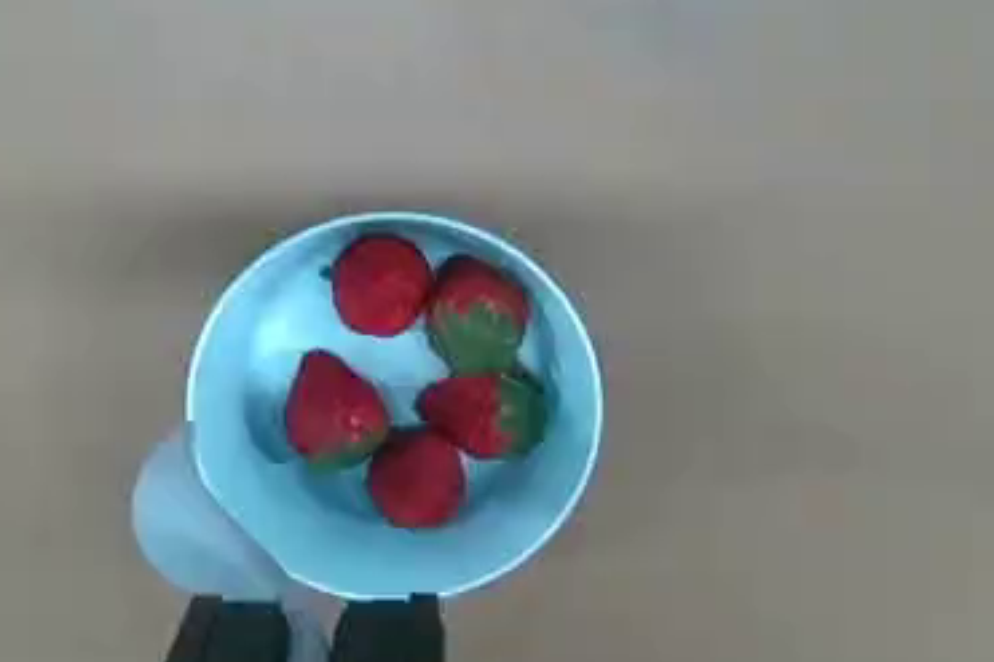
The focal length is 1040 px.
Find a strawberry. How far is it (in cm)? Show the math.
Pixel: (416, 481)
Endpoints: (368, 478), (464, 478)
Size in the image = 464 - 368 = 96 px
Physical size ~ 3.0 cm
Depth = focal length * physical size / size in the image = 1040 * 3.0 / 96 = 32.5 cm
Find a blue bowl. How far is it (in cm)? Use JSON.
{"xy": [314, 521], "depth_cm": 33.0}
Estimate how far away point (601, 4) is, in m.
0.315
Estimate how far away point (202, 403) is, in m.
0.301
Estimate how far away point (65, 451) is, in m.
0.351
